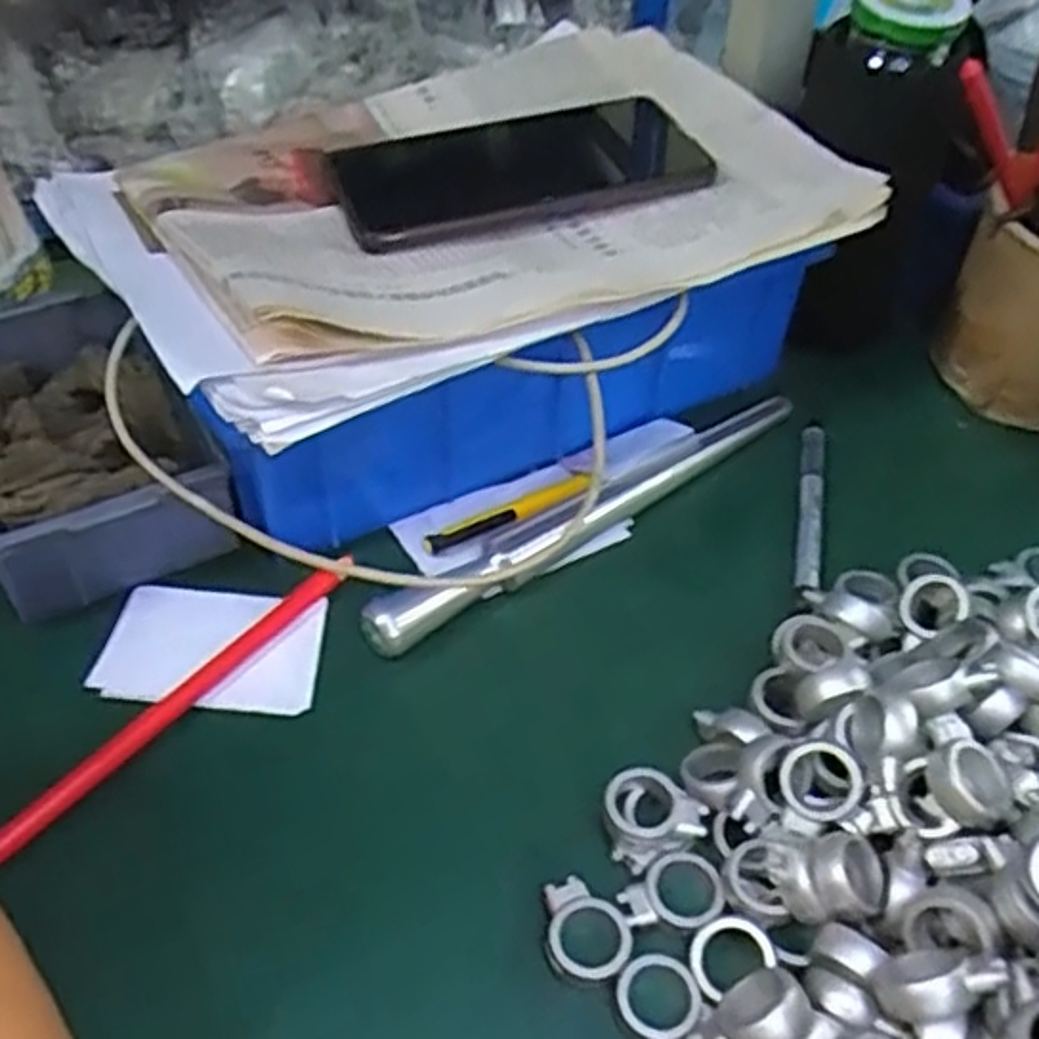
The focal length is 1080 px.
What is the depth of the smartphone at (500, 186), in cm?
46.0
